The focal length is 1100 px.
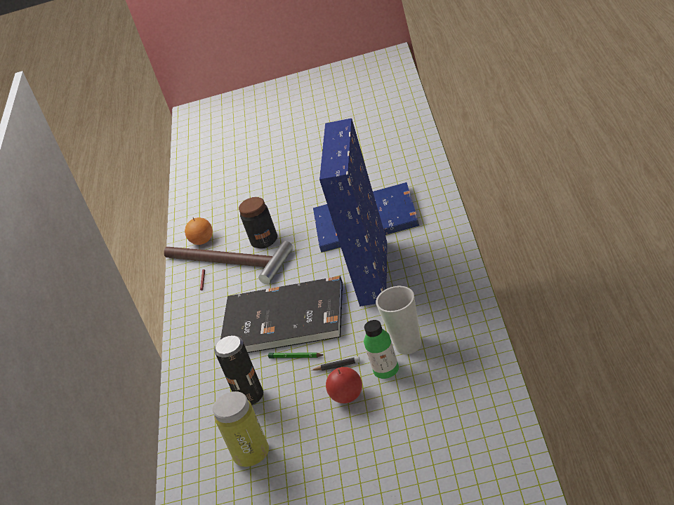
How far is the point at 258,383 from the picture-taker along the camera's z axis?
1.990 meters

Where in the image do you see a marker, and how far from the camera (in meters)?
(338, 364), 2.013 meters

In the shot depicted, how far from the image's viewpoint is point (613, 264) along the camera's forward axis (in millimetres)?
3443

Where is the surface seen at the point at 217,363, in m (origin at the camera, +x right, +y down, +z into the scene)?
(-0.229, 0.213, 2.114)

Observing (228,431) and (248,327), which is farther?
(248,327)

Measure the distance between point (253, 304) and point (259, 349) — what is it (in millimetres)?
119

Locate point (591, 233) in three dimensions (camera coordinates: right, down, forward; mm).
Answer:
(828, -63, 3588)

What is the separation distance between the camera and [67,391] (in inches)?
102.28

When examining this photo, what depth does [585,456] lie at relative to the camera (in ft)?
9.472

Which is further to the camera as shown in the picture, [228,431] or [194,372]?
[194,372]

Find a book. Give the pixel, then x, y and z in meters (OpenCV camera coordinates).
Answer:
(286, 314), at (-0.099, 0.121, 2.146)

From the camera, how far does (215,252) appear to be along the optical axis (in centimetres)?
235.9

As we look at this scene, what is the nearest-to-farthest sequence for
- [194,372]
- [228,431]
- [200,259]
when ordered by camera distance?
[228,431] → [194,372] → [200,259]

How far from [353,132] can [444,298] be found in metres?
0.359

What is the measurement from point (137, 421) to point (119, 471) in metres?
0.284

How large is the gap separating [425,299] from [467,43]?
9.503ft

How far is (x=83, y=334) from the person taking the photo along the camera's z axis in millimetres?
2826

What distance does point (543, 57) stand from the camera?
454.0 centimetres

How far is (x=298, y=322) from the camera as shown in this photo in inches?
83.40
